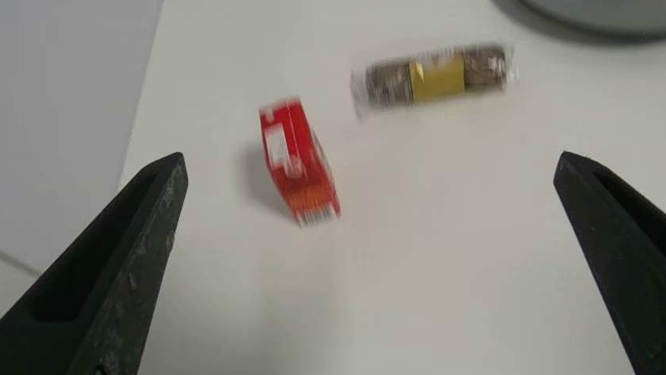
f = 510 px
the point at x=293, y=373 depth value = 34.5 cm
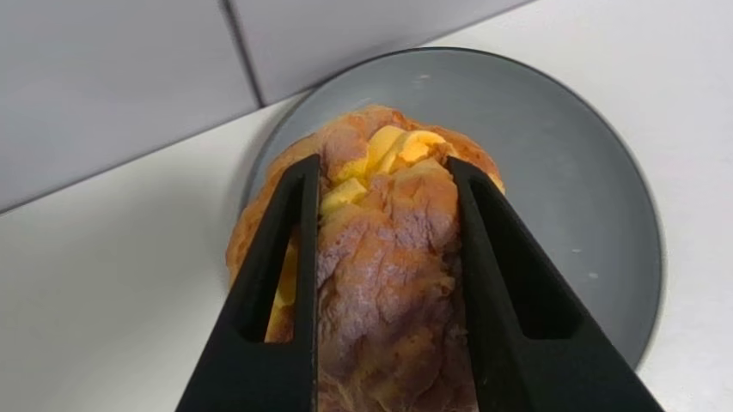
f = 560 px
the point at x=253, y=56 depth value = 28.2 cm
